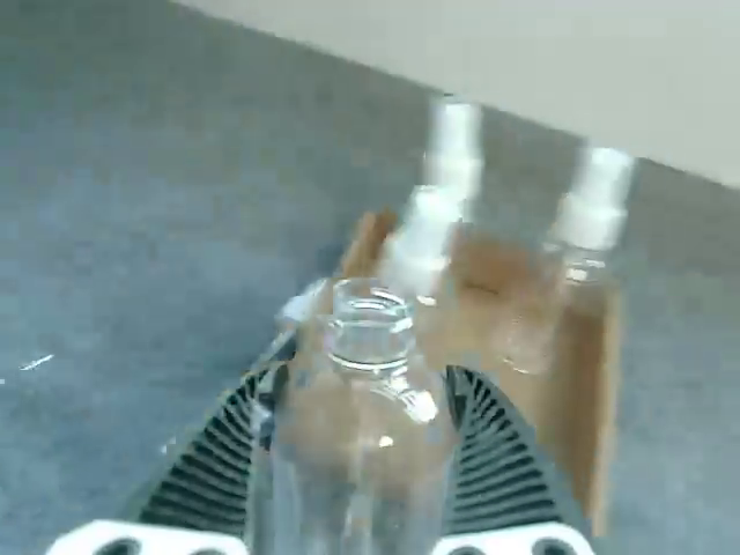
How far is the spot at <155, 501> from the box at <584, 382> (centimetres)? The 3D distance between the spot at <155, 501> and the box at <584, 382> comes to 25.0 centimetres.
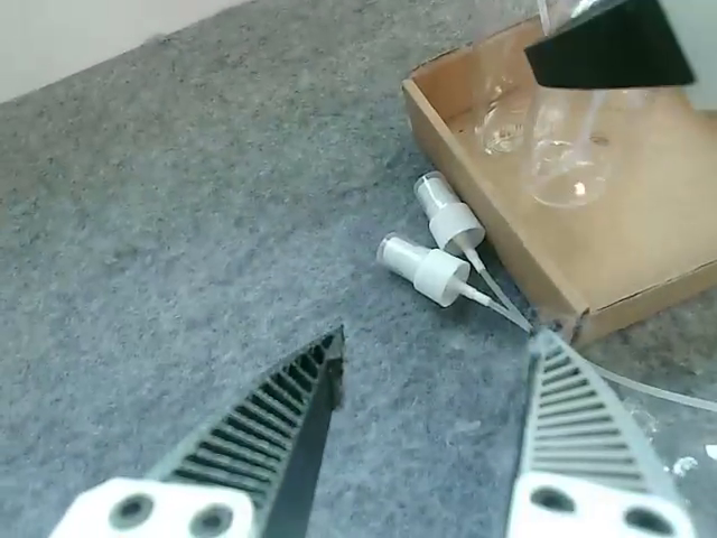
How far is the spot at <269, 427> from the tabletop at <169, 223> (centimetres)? The 3D distance between the spot at <269, 427> and the tabletop at <169, 223> comes to 23.2 centimetres.
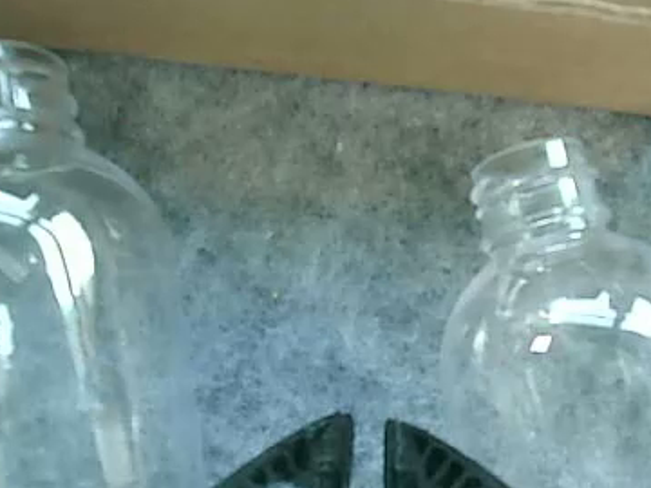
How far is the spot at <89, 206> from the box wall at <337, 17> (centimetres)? The 3D distance between the spot at <89, 206> and the box wall at <337, 17> comes to 5.5 centimetres.
